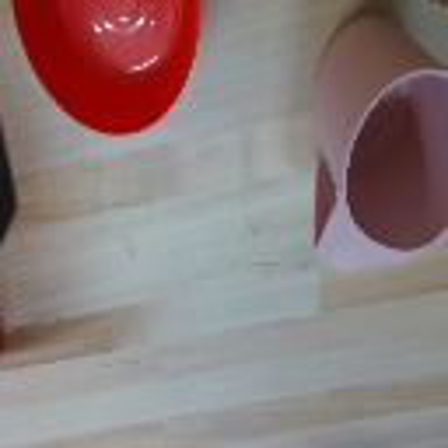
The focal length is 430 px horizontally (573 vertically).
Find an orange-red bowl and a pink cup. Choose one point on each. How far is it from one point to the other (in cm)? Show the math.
Orange-red bowl: pixel (113, 61), depth: about 31.0 cm
Pink cup: pixel (383, 166), depth: about 31.7 cm
Gap in the image plane: about 20.2 cm
Depth gap = 31.7 - 31.0 = 0.7 cm
Distance = sqrt(gap in the image plane^2 + depth gap^2) = sqrt(20.2^2 + 0.7^2) = 20.2 cm
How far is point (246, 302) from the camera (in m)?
0.382
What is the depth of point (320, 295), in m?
0.379
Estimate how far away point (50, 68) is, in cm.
28.7
